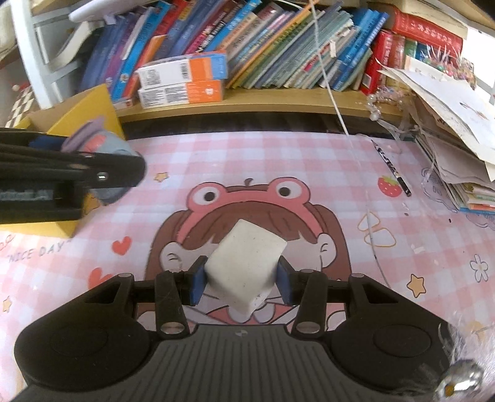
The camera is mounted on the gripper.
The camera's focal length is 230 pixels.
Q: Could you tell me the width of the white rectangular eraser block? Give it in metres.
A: 0.038
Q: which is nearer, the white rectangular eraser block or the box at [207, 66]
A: white rectangular eraser block
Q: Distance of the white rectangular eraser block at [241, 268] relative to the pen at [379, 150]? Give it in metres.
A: 0.313
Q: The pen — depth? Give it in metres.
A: 0.309
